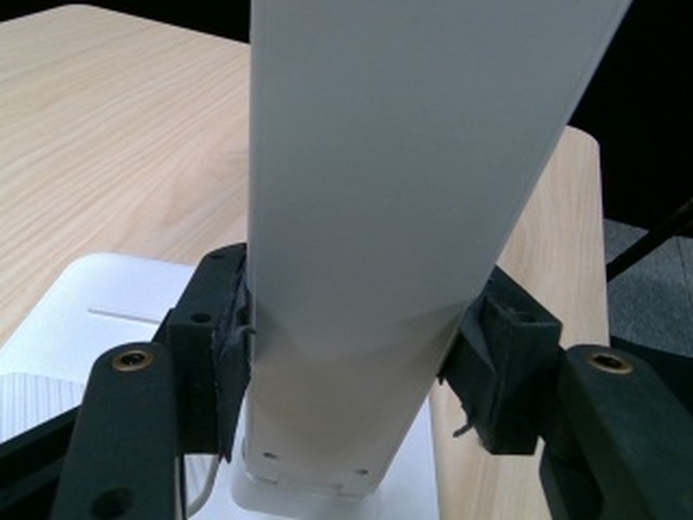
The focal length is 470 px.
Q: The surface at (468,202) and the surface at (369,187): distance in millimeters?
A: 15mm
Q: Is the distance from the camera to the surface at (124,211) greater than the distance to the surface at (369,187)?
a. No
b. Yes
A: b
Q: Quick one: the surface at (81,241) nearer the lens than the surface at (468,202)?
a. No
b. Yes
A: a
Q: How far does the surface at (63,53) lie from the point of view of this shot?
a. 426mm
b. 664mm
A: a
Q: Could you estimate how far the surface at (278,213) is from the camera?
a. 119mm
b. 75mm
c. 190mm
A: b
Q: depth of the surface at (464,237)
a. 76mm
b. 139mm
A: a
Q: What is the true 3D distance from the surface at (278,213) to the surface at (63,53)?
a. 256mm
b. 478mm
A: b
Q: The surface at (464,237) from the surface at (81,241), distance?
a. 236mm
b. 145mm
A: a
